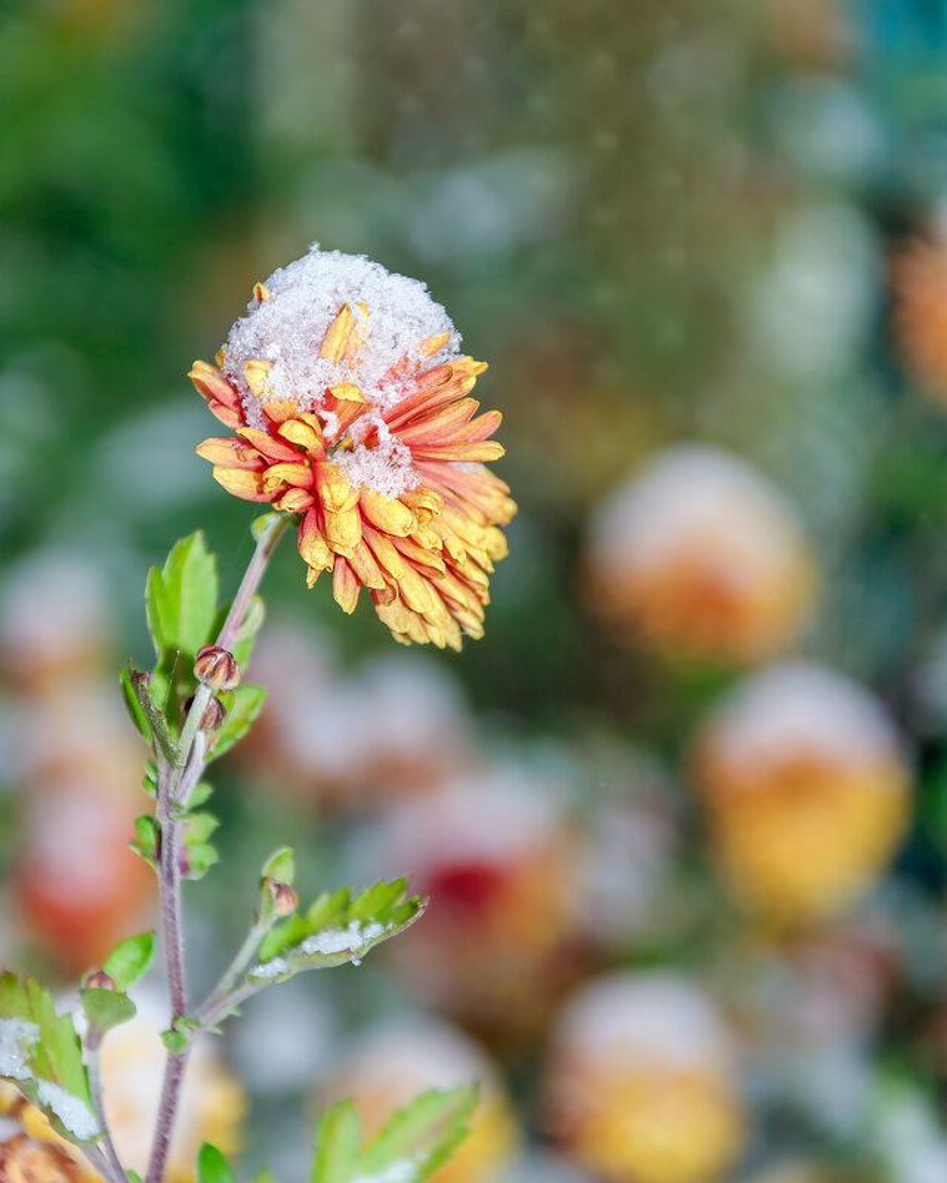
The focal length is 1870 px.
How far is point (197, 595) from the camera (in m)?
0.228
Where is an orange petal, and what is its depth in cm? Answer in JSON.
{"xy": [462, 451], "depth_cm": 21.4}
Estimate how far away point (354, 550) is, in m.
0.205
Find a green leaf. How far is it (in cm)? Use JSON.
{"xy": [336, 930], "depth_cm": 22.9}
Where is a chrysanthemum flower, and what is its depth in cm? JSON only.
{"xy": [366, 439], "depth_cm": 21.2}
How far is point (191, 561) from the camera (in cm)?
22.9
